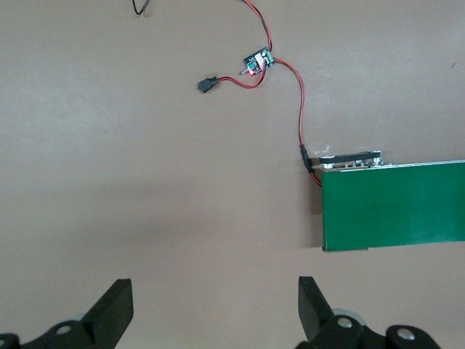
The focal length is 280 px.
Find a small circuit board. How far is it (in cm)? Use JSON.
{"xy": [262, 58], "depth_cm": 52.3}
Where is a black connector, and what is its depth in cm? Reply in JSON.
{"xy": [205, 85], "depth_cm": 53.0}
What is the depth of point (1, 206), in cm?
58.9
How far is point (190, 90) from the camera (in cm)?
54.4
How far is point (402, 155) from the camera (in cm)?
55.8
